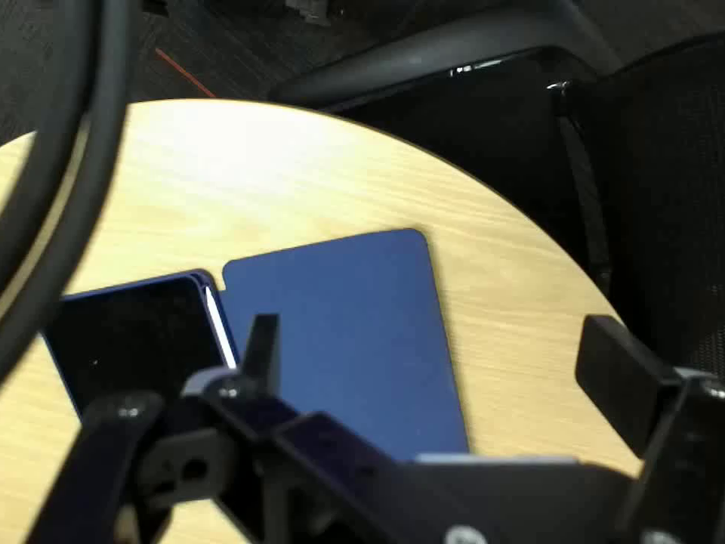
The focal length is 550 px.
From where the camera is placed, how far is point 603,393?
15.1 centimetres

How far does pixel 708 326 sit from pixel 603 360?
404mm

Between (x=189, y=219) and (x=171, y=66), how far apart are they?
90.1 centimetres

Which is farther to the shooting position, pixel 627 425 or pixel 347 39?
pixel 347 39

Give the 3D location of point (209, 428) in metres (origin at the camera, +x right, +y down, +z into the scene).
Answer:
(-0.031, 0.031, 0.110)

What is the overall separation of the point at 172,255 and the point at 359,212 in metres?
0.181

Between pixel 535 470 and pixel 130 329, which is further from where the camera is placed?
pixel 130 329

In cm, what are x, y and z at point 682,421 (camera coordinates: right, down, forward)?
(5.7, 2.7, 10.3)

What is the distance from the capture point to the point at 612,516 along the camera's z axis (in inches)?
3.40

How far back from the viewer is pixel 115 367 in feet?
1.794

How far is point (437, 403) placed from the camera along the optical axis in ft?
1.750

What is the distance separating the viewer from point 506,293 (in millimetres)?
500

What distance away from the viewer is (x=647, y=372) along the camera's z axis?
5.19 inches

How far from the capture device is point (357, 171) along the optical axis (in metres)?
0.468

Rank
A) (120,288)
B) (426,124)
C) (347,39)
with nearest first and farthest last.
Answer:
(120,288) → (426,124) → (347,39)

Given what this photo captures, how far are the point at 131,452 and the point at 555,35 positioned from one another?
57.3cm

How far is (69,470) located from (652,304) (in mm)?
568

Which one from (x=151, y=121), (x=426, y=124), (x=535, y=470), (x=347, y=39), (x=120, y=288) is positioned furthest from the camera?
(x=347, y=39)

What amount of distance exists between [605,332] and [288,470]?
0.098 metres

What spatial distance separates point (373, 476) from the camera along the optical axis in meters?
0.084

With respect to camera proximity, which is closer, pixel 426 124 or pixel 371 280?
pixel 371 280

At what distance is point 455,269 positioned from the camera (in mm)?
493

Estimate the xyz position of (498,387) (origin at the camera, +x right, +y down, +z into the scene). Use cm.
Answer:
(13.0, 11.1, 54.3)
